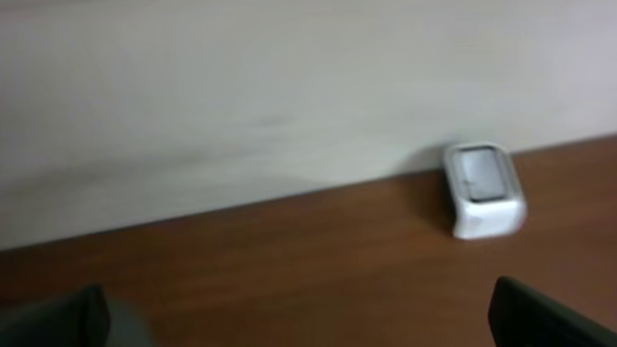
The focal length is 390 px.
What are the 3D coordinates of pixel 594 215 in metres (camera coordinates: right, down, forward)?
(0.445, 0.066, 0.615)

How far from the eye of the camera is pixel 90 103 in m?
0.434

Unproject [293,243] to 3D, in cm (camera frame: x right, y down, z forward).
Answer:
(-2.3, 10.5, 59.5)

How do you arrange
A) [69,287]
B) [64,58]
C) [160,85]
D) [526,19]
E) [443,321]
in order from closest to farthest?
1. [64,58]
2. [160,85]
3. [526,19]
4. [443,321]
5. [69,287]

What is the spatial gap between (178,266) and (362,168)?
1.043 ft

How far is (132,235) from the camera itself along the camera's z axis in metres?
0.609

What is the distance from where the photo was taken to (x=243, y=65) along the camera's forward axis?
43.7cm

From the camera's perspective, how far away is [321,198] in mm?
644

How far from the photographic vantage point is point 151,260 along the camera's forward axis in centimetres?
58.1

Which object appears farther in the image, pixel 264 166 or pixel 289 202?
pixel 289 202

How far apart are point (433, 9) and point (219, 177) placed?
360 mm

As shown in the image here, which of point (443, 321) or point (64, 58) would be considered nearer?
point (64, 58)

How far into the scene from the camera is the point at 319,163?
600 mm

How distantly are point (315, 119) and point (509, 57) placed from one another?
26.7cm

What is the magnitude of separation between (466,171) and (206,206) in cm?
39.8

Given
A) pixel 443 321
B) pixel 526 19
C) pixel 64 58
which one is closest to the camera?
pixel 64 58

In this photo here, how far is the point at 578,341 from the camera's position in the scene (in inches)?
2.65

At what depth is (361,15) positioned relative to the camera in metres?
0.419

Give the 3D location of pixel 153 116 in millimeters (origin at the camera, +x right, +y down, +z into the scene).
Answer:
(-187, -68, 465)

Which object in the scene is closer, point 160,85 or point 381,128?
point 160,85

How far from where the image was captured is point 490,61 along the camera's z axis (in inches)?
20.03

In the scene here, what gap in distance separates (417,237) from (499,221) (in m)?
0.115

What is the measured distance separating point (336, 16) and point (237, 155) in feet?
0.770
